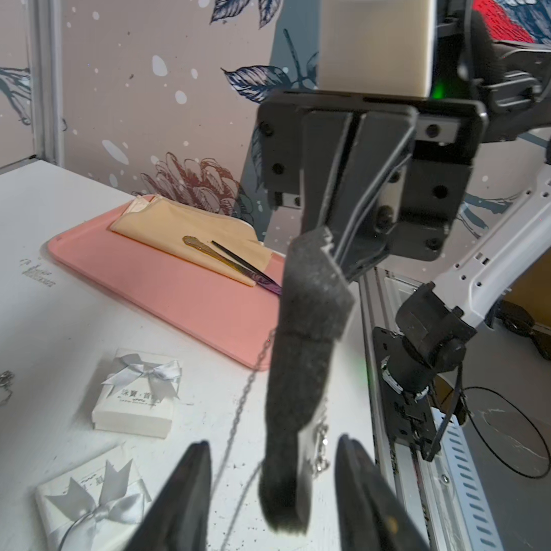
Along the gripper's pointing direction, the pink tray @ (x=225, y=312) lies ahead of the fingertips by 37 cm.
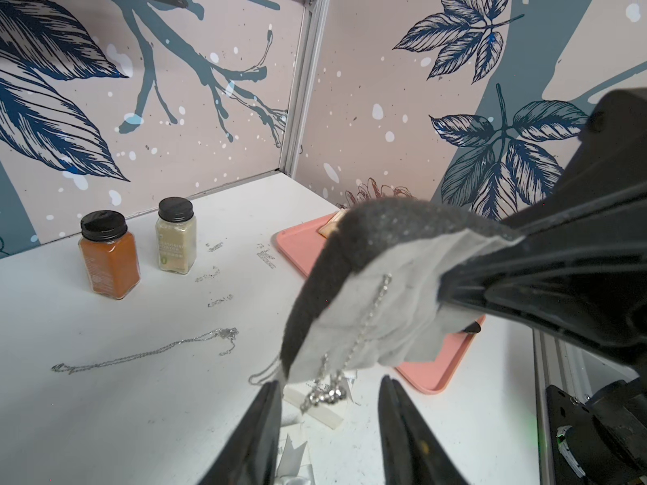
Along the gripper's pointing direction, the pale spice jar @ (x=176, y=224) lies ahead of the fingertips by 28 cm.
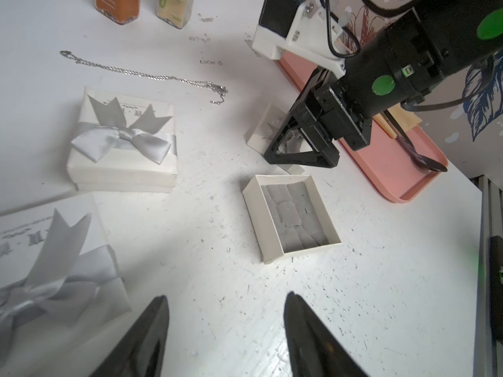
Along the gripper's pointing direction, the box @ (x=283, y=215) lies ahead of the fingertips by 11 cm.
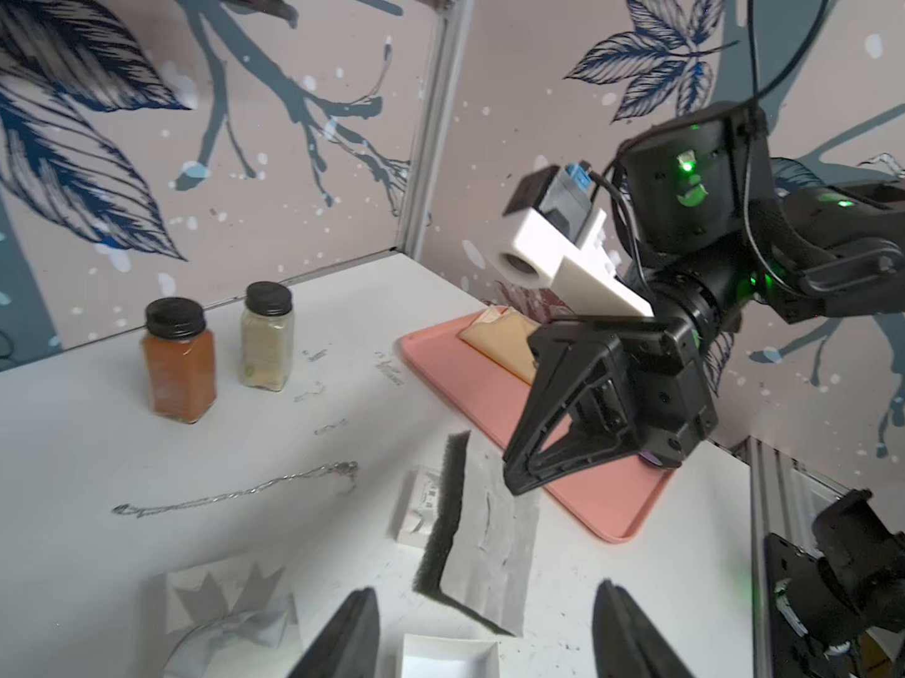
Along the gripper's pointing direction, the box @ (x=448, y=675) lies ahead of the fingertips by 12 cm.
